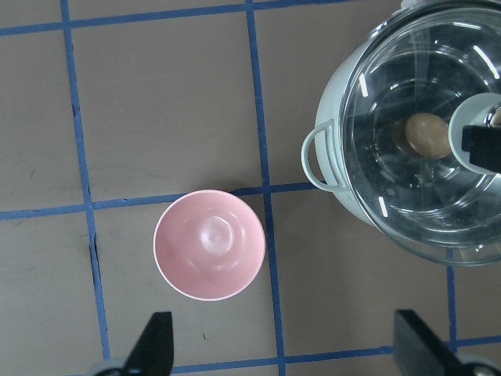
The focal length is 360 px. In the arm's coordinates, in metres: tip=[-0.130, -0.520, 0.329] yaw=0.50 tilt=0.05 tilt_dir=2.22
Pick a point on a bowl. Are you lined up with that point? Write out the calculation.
Bowl: at (209, 244)
Going straight down, the gripper lands at: (263, 218)
Offset right in the image ≈ -0.072 m
Offset up in the image ≈ -0.034 m
Image right, in the arm's axes = (cos(yaw), sin(yaw)) = (cos(0.50), sin(0.50)) = (0.878, 0.479)
Image up, in the arm's axes = (-sin(yaw), cos(yaw)) = (-0.479, 0.878)
Move = offset right × image right + offset up × image up = -0.072 × (0.878, 0.479) + (-0.034) × (-0.479, 0.878) = (-0.047, -0.064) m
New position = tip + move = (-0.130, -0.520) + (-0.047, -0.064) = (-0.177, -0.584) m
Distance to move = √((-0.047)² + (-0.064)²) = 0.079 m
Lined up (within 0.02 m)? 0.079 ≥ 0.02, so no
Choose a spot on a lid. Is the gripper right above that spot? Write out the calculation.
Lid: at (434, 58)
Going straight down, the gripper lands at: (263, 218)
Offset right in the image ≈ 0.192 m
Offset up in the image ≈ 0.189 m
Image right, in the arm's axes = (cos(yaw), sin(yaw)) = (cos(0.50), sin(0.50)) = (0.878, 0.479)
Image up, in the arm's axes = (-sin(yaw), cos(yaw)) = (-0.479, 0.878)
Move = offset right × image right + offset up × image up = 0.192 × (0.878, 0.479) + 0.189 × (-0.479, 0.878) = (0.078, 0.258) m
New position = tip + move = (-0.130, -0.520) + (0.078, 0.258) = (-0.052, -0.262) m
Distance to move = √(0.078² + 0.258²) = 0.270 m
Lined up (within 0.02 m)? 0.270 ≥ 0.02, so no
